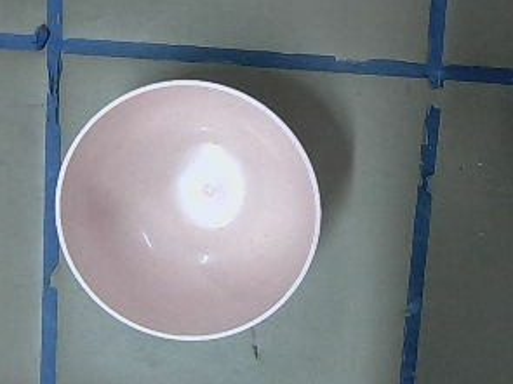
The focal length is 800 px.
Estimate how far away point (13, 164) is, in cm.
52.1
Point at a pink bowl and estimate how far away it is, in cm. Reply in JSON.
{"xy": [186, 188], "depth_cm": 51.6}
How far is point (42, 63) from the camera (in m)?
0.510
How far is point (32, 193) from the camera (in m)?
0.524
